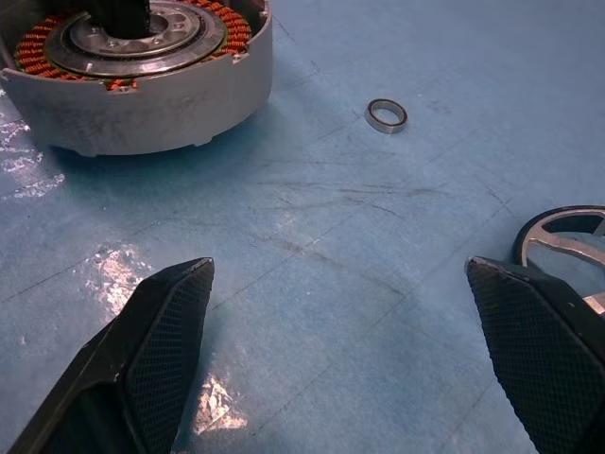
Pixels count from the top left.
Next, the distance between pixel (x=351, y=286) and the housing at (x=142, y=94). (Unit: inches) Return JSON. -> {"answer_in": 3.6}
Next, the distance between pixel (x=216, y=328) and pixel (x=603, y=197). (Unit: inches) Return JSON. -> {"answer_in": 7.4}
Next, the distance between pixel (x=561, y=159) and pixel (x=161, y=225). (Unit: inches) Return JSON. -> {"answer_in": 7.6}
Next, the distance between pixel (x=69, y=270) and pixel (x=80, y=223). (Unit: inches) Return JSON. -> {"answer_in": 0.7}
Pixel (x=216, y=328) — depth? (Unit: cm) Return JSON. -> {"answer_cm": 11.1}
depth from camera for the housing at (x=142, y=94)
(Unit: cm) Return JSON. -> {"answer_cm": 11.2}
